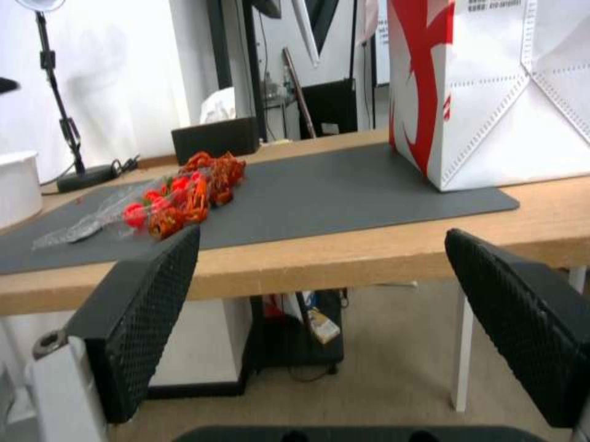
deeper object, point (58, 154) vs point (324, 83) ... point (324, 83)
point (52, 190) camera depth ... 833 millimeters
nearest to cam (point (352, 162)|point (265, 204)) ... point (265, 204)
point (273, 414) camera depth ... 1137 millimeters
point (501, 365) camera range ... 1148 millimeters
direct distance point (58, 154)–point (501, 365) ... 1728 millimeters
